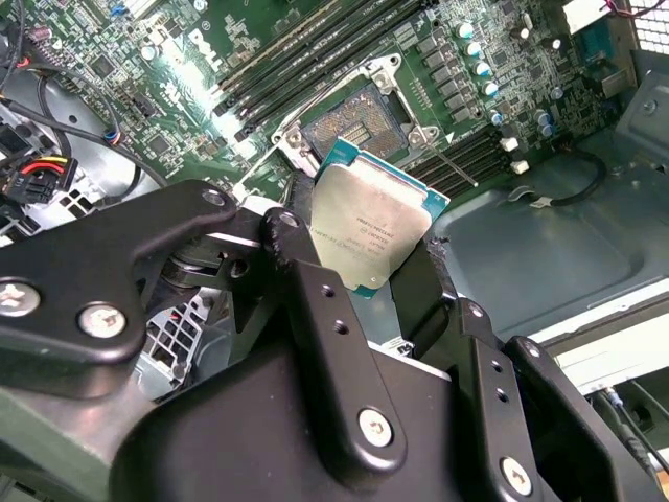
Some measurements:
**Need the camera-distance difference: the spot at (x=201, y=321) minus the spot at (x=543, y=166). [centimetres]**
Around 7.8 cm deeper.

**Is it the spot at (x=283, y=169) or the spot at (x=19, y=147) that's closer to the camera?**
The spot at (x=19, y=147) is nearer.

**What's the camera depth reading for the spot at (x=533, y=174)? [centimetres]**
Looks like 29.9 cm.

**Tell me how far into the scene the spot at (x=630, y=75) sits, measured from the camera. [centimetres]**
The depth is 24.5 cm.

